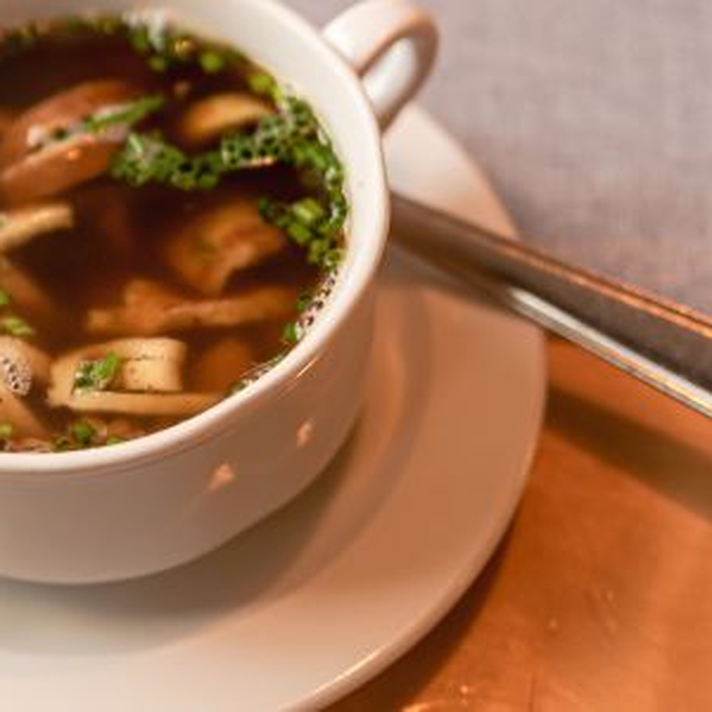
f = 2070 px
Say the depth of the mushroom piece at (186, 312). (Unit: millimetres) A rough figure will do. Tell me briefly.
Close to 366 mm.

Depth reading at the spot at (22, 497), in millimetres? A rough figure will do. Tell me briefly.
The depth is 328 mm.

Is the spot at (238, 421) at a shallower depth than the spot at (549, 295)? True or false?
true

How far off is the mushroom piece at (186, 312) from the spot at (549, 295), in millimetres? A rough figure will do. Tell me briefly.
The distance is about 69 mm.

